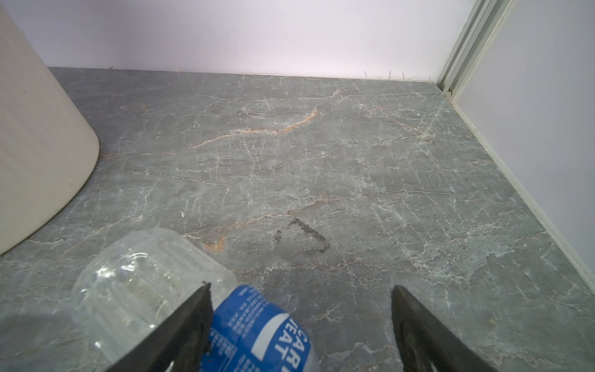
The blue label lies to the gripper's left.
